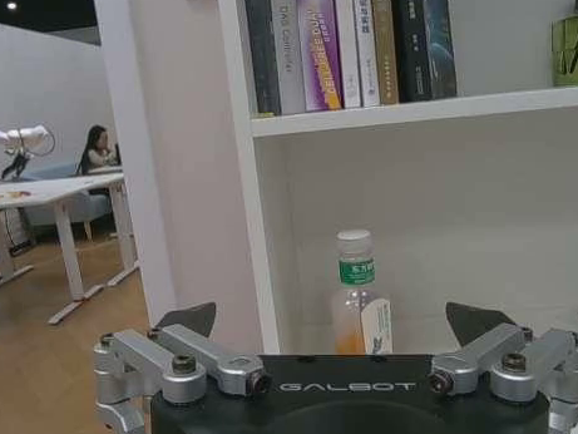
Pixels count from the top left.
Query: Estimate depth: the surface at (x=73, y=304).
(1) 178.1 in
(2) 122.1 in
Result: 2
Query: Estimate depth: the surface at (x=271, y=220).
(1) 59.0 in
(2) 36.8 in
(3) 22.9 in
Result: 3
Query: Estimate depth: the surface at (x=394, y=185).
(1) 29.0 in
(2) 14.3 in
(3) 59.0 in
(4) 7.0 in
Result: 1
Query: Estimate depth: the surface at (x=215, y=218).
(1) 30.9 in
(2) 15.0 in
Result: 1
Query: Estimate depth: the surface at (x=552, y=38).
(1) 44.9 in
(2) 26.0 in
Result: 2
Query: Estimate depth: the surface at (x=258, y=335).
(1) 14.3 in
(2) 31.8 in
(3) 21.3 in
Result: 2
